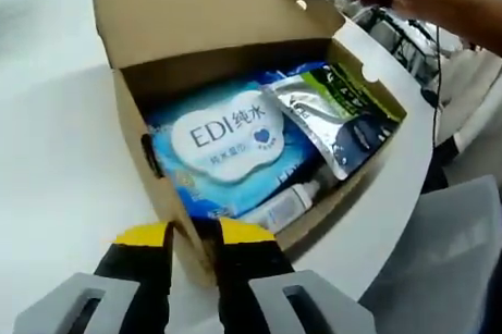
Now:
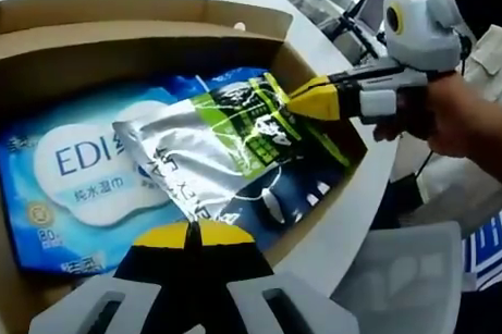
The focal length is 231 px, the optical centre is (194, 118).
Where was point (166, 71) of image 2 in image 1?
[256, 69]
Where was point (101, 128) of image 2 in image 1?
[222, 111]
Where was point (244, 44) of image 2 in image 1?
[306, 43]
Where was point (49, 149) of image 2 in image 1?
[184, 130]
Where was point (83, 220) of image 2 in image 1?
[219, 178]
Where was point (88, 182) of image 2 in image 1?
[220, 149]
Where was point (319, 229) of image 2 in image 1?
[380, 188]
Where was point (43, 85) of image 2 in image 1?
[174, 82]
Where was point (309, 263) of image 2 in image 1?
[376, 216]
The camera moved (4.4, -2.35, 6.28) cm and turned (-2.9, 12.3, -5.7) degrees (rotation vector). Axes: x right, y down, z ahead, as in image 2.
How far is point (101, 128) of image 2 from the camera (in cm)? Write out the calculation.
Match in image 1: (222, 111)
Lens distortion: too large to triangulate
Depth by eye ~ 14.8 cm
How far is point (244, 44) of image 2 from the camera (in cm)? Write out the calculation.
Match in image 1: (306, 43)
Lens distortion: too large to triangulate
Depth by eye ~ 20.7 cm
